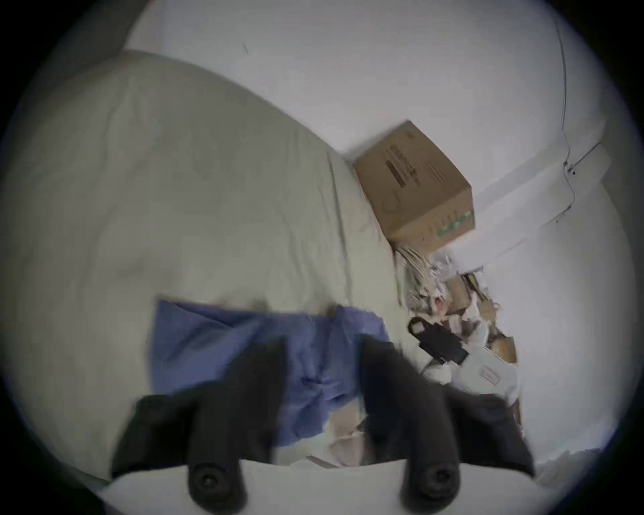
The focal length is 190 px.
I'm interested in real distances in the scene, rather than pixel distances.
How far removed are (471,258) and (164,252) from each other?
8.562 ft

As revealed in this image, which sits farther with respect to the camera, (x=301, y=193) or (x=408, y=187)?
(x=408, y=187)

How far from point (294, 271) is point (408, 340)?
506 mm

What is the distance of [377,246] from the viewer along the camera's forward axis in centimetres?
76.2

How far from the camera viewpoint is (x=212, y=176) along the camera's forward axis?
0.29 m

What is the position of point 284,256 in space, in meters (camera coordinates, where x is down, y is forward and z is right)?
(-0.004, 0.346, -0.070)

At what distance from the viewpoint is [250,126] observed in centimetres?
46.7

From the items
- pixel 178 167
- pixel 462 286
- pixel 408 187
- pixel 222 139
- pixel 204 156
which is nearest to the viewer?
pixel 178 167

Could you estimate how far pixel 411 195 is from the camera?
2.925 feet

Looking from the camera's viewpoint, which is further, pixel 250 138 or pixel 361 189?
pixel 361 189

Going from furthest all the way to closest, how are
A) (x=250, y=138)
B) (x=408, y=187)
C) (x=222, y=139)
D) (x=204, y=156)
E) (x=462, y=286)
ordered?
(x=462, y=286)
(x=408, y=187)
(x=250, y=138)
(x=222, y=139)
(x=204, y=156)

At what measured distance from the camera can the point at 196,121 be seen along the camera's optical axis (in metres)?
0.31

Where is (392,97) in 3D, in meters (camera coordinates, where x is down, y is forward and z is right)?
(-0.856, 0.726, 0.371)

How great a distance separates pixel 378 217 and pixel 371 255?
1.402ft

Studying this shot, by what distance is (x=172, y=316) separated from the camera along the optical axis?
6.37 inches

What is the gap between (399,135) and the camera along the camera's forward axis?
962mm

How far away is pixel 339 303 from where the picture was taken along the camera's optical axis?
403 millimetres

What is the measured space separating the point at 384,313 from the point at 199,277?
19.63 inches

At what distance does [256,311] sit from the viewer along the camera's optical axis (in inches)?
9.86

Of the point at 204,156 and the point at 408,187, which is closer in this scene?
the point at 204,156

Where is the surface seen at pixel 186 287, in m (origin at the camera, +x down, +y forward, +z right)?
(0.036, 0.194, -0.166)

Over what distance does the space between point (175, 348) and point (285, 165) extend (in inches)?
20.39

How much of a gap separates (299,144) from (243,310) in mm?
693
